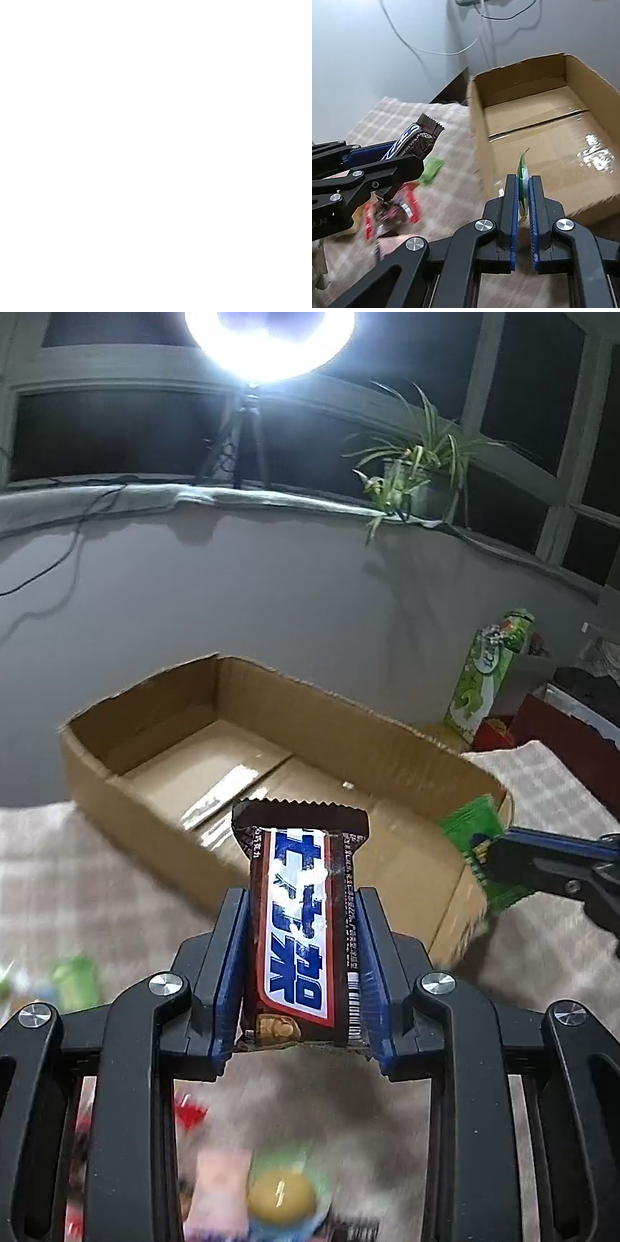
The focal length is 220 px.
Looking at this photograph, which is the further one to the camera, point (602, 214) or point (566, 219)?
point (602, 214)

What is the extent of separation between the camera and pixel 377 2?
45.1cm

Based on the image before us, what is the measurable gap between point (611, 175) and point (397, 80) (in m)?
0.578

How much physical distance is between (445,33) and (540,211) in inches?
29.44

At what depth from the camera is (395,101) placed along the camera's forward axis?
0.497m

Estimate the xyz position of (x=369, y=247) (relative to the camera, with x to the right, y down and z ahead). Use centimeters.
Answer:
(-13.2, 12.2, 25.0)

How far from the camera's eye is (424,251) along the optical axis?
7.2 centimetres

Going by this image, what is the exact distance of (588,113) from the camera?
0.275 meters

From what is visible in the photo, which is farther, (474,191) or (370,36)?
(370,36)

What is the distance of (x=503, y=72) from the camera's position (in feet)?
1.076

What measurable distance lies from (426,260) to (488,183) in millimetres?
145

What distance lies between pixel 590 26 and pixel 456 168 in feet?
1.756

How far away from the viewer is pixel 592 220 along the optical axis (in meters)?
0.157

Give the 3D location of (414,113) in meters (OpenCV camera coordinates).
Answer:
(-0.105, -0.077, 0.431)

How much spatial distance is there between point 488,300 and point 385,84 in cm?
55.9

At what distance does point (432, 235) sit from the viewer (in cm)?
24.0

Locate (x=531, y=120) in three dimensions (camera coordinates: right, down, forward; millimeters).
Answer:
(93, -47, 303)

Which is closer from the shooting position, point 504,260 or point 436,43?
point 504,260

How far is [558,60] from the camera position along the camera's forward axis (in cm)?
31.0

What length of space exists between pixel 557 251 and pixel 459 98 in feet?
2.932

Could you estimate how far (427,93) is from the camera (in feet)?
2.291

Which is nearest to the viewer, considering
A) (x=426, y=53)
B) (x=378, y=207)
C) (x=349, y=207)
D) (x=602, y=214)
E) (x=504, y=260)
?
(x=504, y=260)

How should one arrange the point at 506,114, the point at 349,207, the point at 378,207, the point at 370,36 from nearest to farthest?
the point at 349,207 → the point at 378,207 → the point at 506,114 → the point at 370,36
